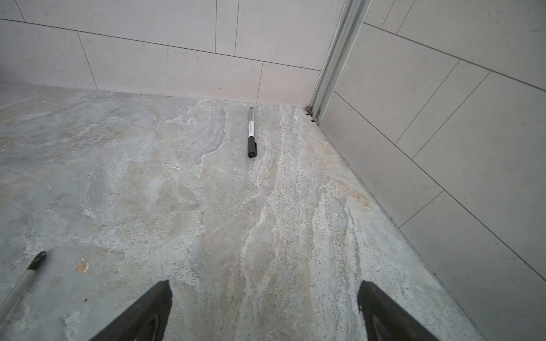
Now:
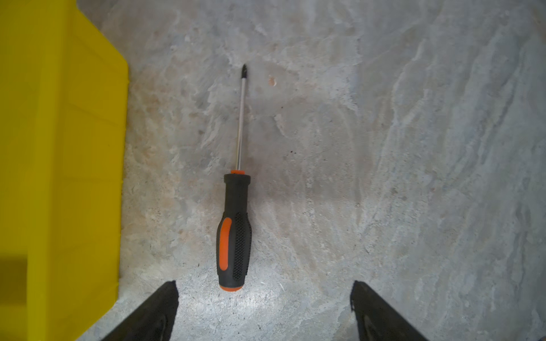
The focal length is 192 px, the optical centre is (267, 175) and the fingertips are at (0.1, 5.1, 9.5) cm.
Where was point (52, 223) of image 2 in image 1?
out of view
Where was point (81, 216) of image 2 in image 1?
out of view
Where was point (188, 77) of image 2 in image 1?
out of view
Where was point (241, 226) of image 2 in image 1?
out of view
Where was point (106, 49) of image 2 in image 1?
out of view
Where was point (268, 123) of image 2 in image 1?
[50, 331]
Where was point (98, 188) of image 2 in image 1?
out of view
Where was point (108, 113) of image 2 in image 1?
out of view
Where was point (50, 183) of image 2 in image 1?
out of view
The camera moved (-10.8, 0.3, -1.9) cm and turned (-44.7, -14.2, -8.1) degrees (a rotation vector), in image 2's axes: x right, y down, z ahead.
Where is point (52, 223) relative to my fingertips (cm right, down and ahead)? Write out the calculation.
Match in image 1: out of view, so can't triangulate
Depth by eye ≈ 11.2 cm
Right of the camera ≈ -12.7 cm
Down from the camera ≈ 2.6 cm
Offset = (right, down, depth) - fingertips = (-12.7, 2.6, 11.2) - (0.1, 5.1, 9.5) = (-12.8, -2.5, 1.7) cm
Between the fingers? no
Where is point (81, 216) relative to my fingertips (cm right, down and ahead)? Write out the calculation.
Match in image 1: out of view, so can't triangulate
Depth by eye ≈ 13.4 cm
Right of the camera ≈ -13.1 cm
Down from the camera ≈ 2.7 cm
Offset = (right, down, depth) - fingertips = (-13.1, 2.7, 13.4) - (0.1, 5.1, 9.5) = (-13.2, -2.4, 3.9) cm
Between the fingers? no
